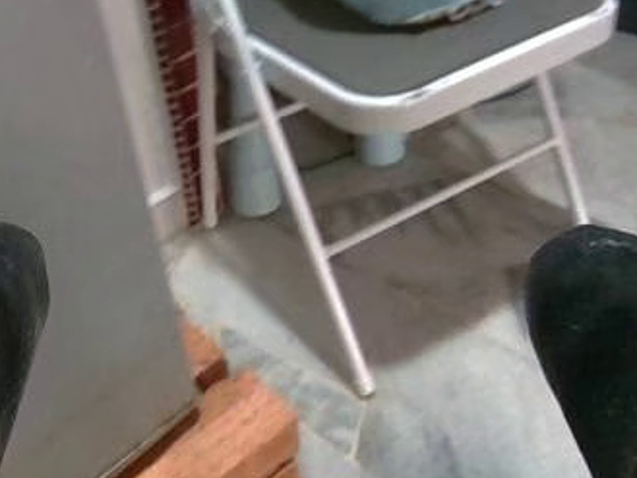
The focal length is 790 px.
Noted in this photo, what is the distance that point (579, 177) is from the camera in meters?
1.332

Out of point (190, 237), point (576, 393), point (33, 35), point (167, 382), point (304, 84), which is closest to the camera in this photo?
point (576, 393)

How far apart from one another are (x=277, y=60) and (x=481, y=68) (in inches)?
8.63

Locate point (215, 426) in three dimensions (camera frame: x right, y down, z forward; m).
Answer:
(-0.103, 0.186, 0.774)

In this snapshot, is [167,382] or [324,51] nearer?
[167,382]

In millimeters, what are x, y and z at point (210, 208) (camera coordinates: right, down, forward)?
(-173, -47, 1224)

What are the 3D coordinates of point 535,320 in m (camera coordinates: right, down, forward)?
(0.027, 0.010, 0.103)

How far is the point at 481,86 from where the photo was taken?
32.99 inches

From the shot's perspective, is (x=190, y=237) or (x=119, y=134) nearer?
(x=119, y=134)

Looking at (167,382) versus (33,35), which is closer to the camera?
(33,35)

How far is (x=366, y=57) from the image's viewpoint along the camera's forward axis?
2.811ft

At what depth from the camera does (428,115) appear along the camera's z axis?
0.815 metres

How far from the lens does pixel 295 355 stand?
106.7 centimetres

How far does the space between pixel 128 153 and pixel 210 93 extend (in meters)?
0.546

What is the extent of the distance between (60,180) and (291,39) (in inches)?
17.52

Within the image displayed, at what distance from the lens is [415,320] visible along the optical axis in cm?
110.0

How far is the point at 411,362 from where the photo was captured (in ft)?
3.443

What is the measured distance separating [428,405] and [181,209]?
48.6 cm

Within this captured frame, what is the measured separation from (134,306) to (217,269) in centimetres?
55.8

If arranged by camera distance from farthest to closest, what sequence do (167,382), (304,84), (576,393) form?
(304,84), (167,382), (576,393)

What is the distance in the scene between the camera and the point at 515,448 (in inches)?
37.77

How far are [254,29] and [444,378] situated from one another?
497mm

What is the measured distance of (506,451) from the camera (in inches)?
37.61
